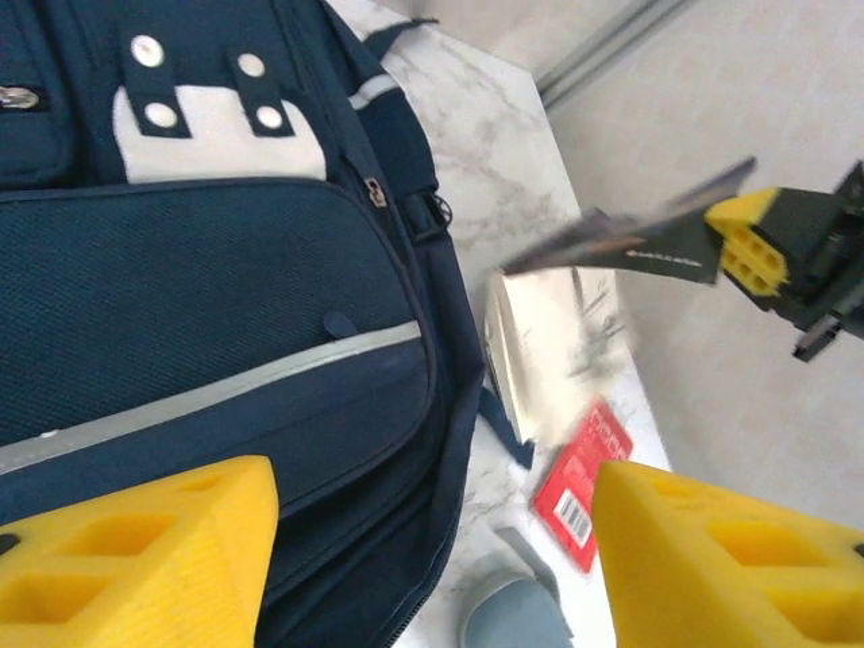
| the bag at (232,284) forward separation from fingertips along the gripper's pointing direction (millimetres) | 155 |
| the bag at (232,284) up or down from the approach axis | down |
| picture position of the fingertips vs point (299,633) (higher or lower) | higher |
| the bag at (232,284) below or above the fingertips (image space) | above |
